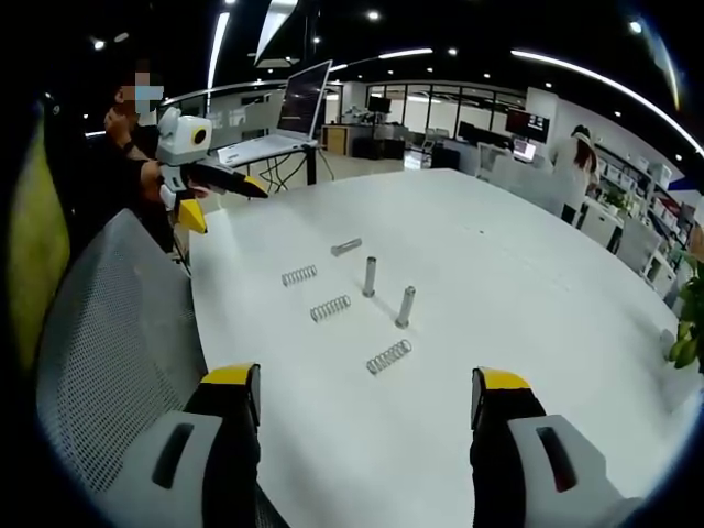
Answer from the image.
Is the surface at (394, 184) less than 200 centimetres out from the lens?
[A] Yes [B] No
[A]
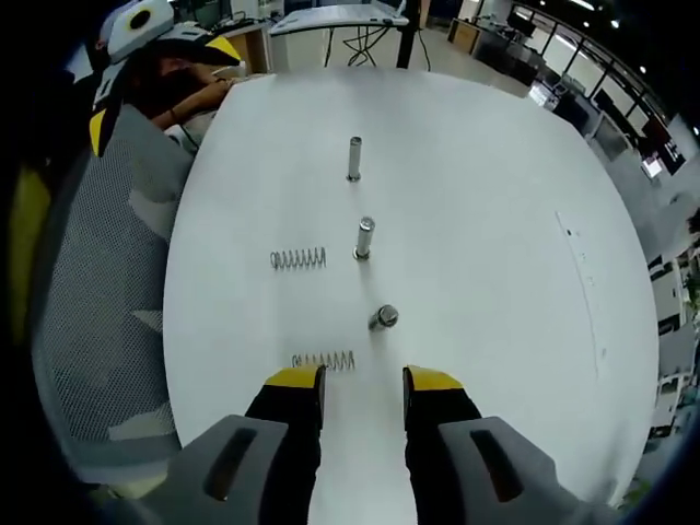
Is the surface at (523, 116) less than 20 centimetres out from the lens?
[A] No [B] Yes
[A]
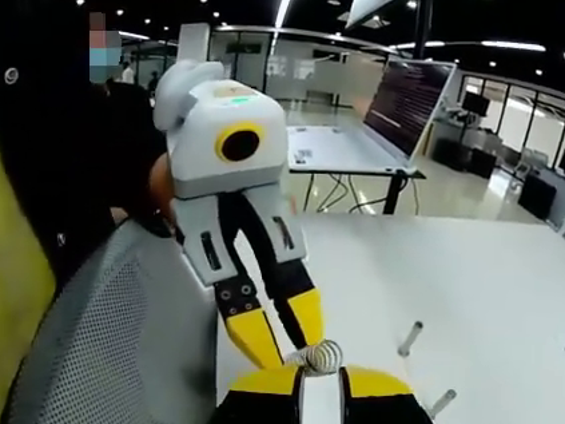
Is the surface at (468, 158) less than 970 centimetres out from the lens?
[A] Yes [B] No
[A]
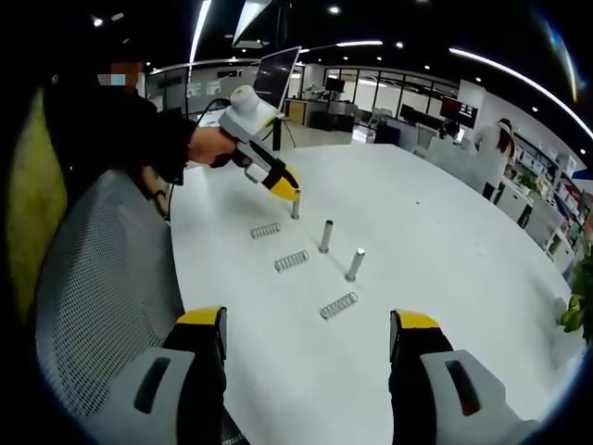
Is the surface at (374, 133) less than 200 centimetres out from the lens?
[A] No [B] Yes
[A]
